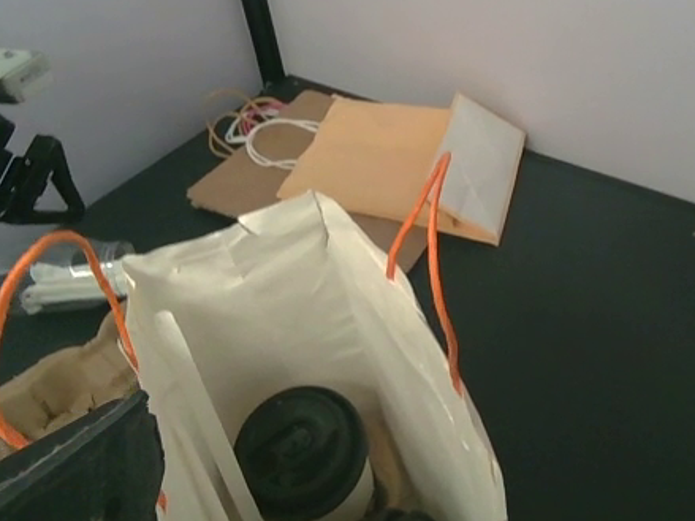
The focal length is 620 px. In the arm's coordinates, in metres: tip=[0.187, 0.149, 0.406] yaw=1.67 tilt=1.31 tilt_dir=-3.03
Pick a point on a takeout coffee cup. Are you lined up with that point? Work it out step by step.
Takeout coffee cup: at (301, 444)
Spot straight below the gripper: below the picture
Gap right in the picture ≈ -0.102 m
Gap up in the picture ≈ 0.150 m
Picture right, in the arm's axes = (cos(yaw), sin(yaw)) = (cos(1.67), sin(1.67)) = (-0.099, 0.995)
Picture up, in the arm's axes = (-sin(yaw), cos(yaw)) = (-0.995, -0.099)
Move = gap right * picture right + gap up * picture up = -0.102 * (-0.099, 0.995) + 0.150 * (-0.995, -0.099) = (-0.139, -0.116) m
Target = tip + move = (0.187, 0.149) + (-0.139, -0.116) = (0.048, 0.033) m
Length of the move = sqrt((-0.139)^2 + (-0.116)^2) = 0.181 m
Lined up (within 0.02 m)? 0.181 >= 0.02, so no
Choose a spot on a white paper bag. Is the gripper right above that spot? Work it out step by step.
White paper bag: at (263, 306)
Spot straight below the gripper: below the picture
Gap right in the picture ≈ -0.118 m
Gap up in the picture ≈ 0.200 m
Picture right, in the arm's axes = (cos(yaw), sin(yaw)) = (cos(1.67), sin(1.67)) = (-0.099, 0.995)
Picture up, in the arm's axes = (-sin(yaw), cos(yaw)) = (-0.995, -0.099)
Move = gap right * picture right + gap up * picture up = -0.118 * (-0.099, 0.995) + 0.200 * (-0.995, -0.099) = (-0.187, -0.137) m
Target = tip + move = (0.187, 0.149) + (-0.187, -0.137) = (0.000, 0.012) m
Length of the move = sqrt((-0.187)^2 + (-0.137)^2) = 0.232 m
Lined up (within 0.02 m)? 0.232 >= 0.02, so no
